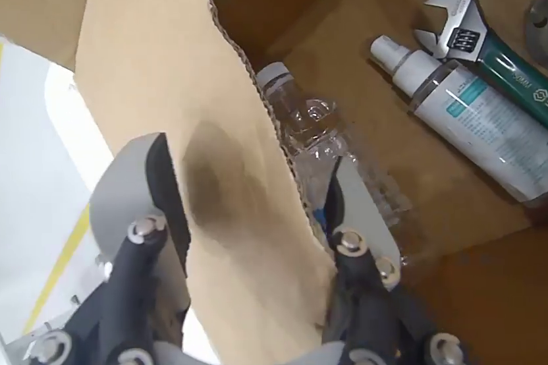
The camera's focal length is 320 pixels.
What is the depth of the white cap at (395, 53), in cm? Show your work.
Actual size ≈ 4.6 cm
Edges: (377, 37), (425, 80)
Size in pixels = √((425 − 377)² + (80 − 37)²) = 64 px
Depth = focal length × actual size ÷ size in pixels = 320 × 4.6 ÷ 64 = 23.0 cm
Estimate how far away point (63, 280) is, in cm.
231.1
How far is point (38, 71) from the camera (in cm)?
185.6
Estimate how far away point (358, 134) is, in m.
0.26
